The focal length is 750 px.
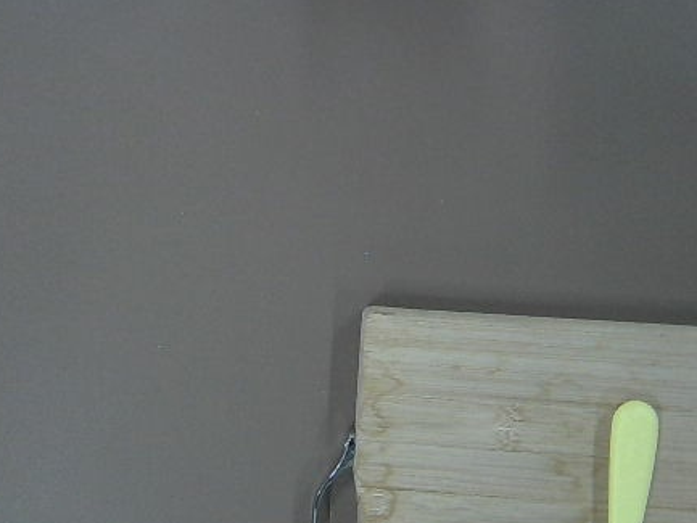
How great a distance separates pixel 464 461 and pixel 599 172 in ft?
0.515

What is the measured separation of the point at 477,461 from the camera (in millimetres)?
369

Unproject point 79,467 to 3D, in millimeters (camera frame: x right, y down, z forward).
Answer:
(-134, 103, 370)

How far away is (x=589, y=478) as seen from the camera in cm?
37.4

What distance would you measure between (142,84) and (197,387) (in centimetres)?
15.4

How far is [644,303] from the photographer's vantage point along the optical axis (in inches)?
15.25

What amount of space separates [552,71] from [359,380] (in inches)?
7.12

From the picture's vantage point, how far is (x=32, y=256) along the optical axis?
364mm

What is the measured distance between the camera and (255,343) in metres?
0.374

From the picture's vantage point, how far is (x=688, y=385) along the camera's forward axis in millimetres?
376

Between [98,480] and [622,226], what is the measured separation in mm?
290

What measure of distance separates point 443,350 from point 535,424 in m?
0.056

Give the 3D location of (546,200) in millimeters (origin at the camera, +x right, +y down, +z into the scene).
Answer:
(98, -31, 382)

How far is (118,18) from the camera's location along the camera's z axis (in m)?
0.363

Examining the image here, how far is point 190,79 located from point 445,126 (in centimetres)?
12.9

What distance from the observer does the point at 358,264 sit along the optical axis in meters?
0.376

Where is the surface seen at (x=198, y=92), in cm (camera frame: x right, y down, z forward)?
(-7.5, -8.5, 36.7)

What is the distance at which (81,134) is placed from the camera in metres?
0.364
